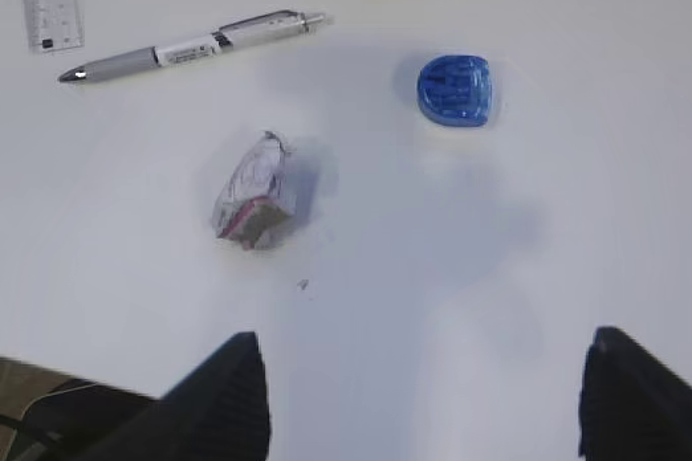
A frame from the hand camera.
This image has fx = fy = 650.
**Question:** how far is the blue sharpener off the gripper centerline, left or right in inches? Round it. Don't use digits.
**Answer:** one inch to the right

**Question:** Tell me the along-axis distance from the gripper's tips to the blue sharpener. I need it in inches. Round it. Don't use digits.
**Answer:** nine inches

